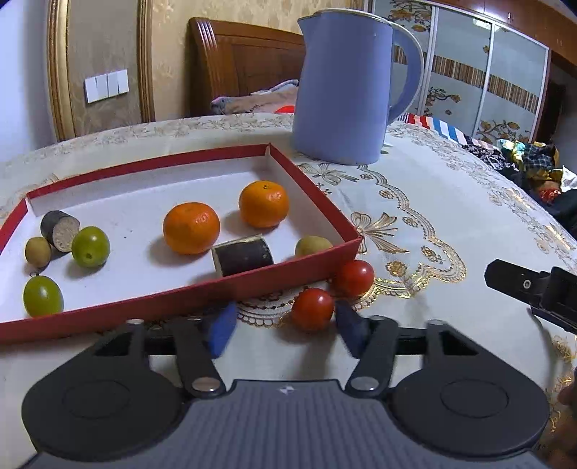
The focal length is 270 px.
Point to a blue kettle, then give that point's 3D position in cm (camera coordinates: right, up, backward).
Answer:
[343,90], at (7.9, 20.5, -32.6)

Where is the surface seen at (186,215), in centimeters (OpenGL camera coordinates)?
(-7.4, 1.8, -19.1)

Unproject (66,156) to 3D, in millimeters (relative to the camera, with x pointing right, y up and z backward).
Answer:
(-422, 160, -373)

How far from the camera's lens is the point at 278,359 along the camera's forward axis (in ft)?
0.483

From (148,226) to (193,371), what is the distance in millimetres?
201

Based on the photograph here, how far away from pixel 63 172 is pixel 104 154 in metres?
0.081

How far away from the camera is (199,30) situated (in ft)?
2.818

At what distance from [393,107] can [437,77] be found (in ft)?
10.762

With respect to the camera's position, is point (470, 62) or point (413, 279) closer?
point (413, 279)

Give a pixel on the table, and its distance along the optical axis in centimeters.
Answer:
(450, 216), 29.0 centimeters

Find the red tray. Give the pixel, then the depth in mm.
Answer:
(252, 284), 162 mm

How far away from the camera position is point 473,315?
0.173m

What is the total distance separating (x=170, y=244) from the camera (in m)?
0.193

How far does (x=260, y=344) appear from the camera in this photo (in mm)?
155

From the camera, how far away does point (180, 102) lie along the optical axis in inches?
41.12

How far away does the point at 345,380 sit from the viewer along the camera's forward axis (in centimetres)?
13.8

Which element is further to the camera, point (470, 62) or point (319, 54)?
point (470, 62)

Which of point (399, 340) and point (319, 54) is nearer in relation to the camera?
point (399, 340)

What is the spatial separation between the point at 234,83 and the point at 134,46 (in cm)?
53.4

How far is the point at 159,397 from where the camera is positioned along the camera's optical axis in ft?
0.168
